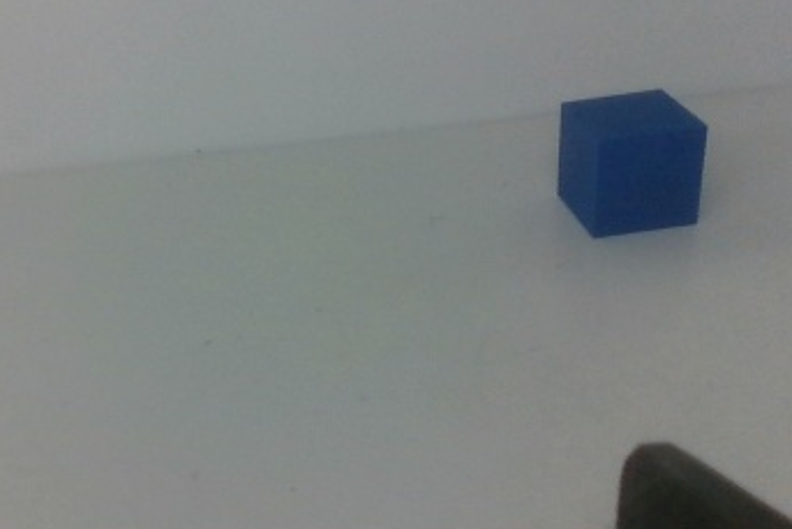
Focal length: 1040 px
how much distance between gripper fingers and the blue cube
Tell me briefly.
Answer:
Measured at the fingertips, my distance to the blue cube is 16.1 inches.
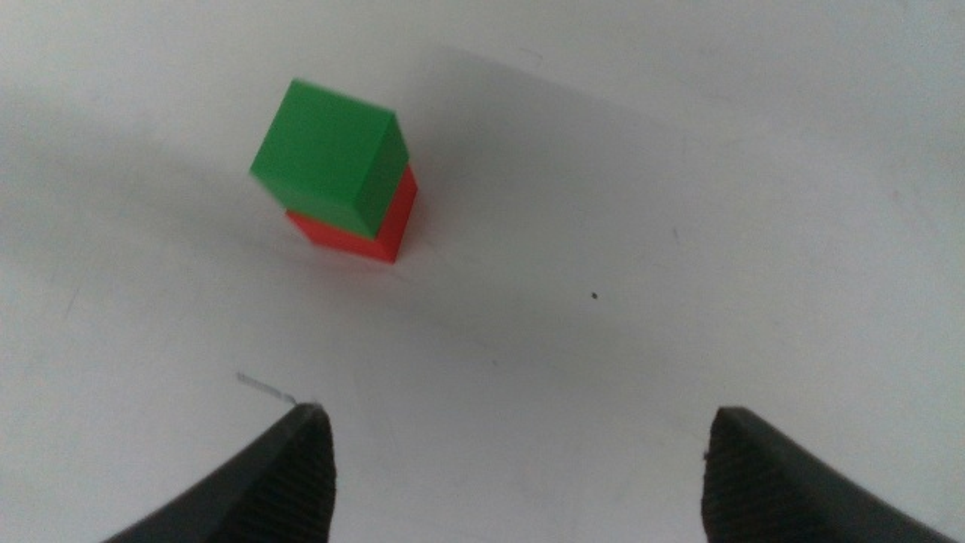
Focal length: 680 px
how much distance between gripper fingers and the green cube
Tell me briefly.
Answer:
Measured at the fingertips, my distance to the green cube is 8.3 inches.
